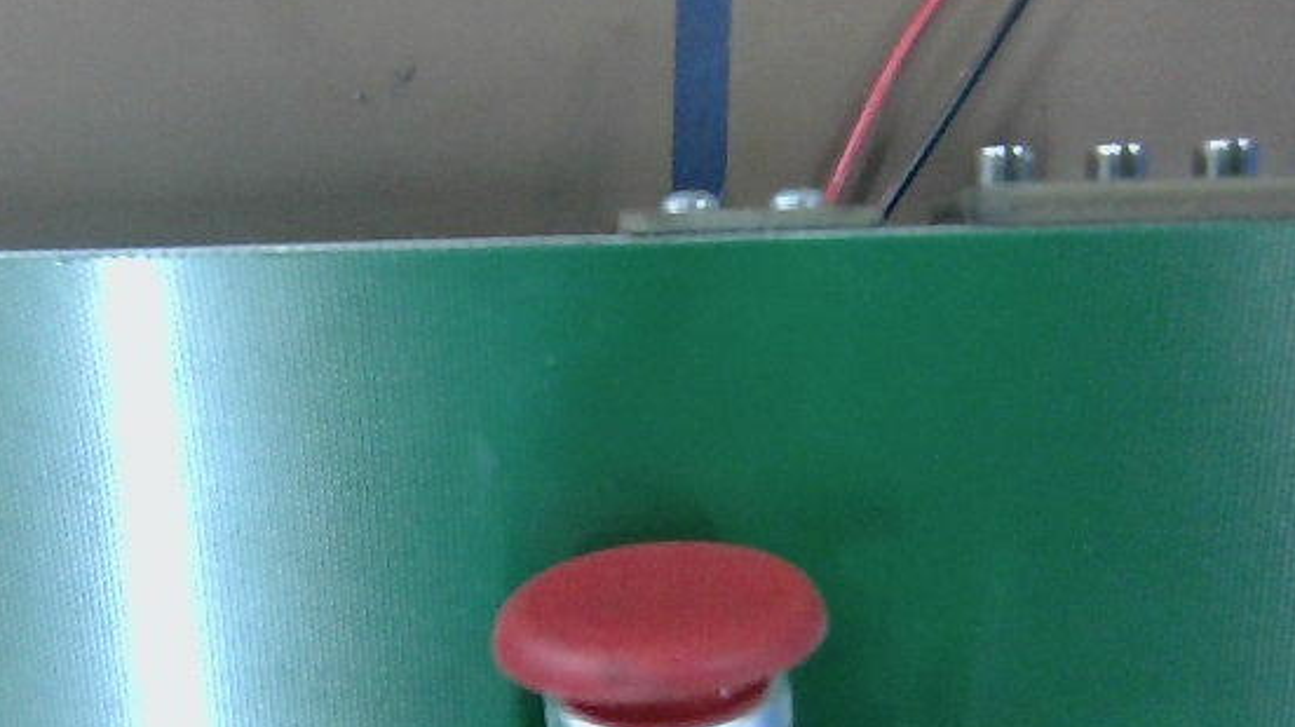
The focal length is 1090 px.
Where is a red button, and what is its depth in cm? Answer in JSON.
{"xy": [653, 636], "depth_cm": 12.8}
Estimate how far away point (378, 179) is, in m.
0.210
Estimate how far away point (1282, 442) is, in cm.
14.1
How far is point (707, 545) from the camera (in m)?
0.145
